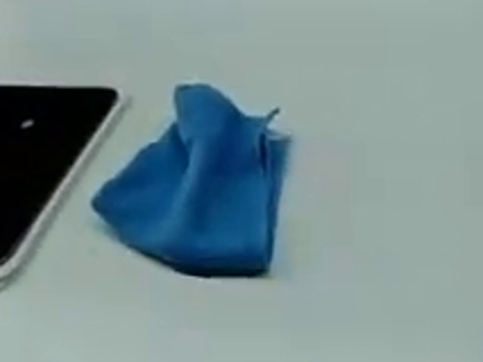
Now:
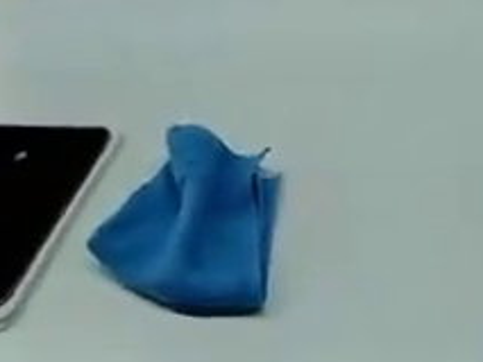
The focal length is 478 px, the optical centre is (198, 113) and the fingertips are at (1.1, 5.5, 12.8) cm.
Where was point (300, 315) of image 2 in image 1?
[306, 282]
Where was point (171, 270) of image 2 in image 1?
[176, 231]
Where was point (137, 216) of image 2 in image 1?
[143, 175]
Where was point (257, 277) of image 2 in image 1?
[264, 239]
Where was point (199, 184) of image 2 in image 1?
[207, 144]
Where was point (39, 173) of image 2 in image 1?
[45, 138]
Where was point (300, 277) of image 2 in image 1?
[307, 243]
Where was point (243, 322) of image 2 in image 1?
[249, 284]
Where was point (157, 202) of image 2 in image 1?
[164, 161]
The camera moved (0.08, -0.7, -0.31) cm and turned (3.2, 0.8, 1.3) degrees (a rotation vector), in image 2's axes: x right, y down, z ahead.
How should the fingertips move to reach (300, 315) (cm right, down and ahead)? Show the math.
In image 1: (306, 282)
Lens distortion: too large to triangulate
Estimated depth ≈ 19.1 cm
Right of the camera ≈ 4.4 cm
Down from the camera ≈ 8.8 cm
From the fingertips = (right, down, depth) - fingertips = (4.4, 8.8, 19.1) - (1.1, 5.5, 12.8) = (3.3, 3.3, 6.3) cm
Is that point where the fingertips would close? no
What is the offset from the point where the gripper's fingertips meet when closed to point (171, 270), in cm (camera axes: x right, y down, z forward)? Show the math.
In image 1: (176, 231)
Lens distortion: too large to triangulate
Estimated depth ≈ 20.9 cm
Right of the camera ≈ -1.2 cm
Down from the camera ≈ 7.2 cm
From the fingertips = (right, down, depth) - fingertips = (-1.2, 7.2, 20.9) - (1.1, 5.5, 12.8) = (-2.3, 1.7, 8.1) cm
Is that point where the fingertips would close? no
